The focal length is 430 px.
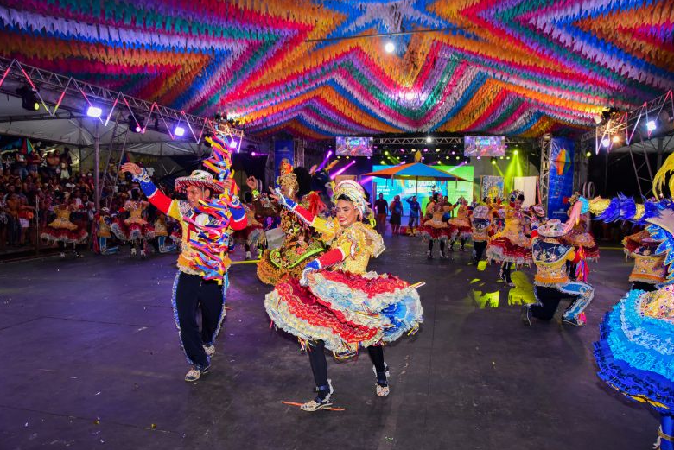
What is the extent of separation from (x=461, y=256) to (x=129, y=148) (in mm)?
15573

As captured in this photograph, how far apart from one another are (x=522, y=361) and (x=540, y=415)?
1165 mm

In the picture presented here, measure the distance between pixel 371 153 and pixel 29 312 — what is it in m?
16.5

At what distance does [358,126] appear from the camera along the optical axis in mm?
19295

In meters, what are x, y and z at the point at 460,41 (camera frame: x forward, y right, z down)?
(9.78, 2.83, -4.22)

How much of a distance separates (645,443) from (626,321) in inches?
42.4

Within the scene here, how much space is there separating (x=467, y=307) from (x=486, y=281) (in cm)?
232

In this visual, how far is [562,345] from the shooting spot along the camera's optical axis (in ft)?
16.0

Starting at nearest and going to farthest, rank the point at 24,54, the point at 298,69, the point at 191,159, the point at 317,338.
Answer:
the point at 317,338 → the point at 24,54 → the point at 298,69 → the point at 191,159

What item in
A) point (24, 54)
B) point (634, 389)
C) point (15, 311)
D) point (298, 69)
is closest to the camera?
point (634, 389)

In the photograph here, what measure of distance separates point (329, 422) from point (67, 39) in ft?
26.2

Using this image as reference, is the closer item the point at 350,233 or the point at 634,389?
the point at 634,389

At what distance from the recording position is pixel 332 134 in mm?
21045

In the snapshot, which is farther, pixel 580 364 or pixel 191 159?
pixel 191 159

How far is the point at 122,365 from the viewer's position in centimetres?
411

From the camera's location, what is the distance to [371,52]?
35.5 feet

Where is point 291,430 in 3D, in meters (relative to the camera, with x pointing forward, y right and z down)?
(3.03, -0.32, 1.47)

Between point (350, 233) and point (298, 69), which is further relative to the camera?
point (298, 69)

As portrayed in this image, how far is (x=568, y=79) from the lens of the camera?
10965mm

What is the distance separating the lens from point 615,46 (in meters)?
8.15

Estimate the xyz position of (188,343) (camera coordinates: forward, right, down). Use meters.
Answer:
(3.78, -1.32, 1.05)

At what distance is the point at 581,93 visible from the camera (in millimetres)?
11886

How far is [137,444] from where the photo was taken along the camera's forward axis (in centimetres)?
285
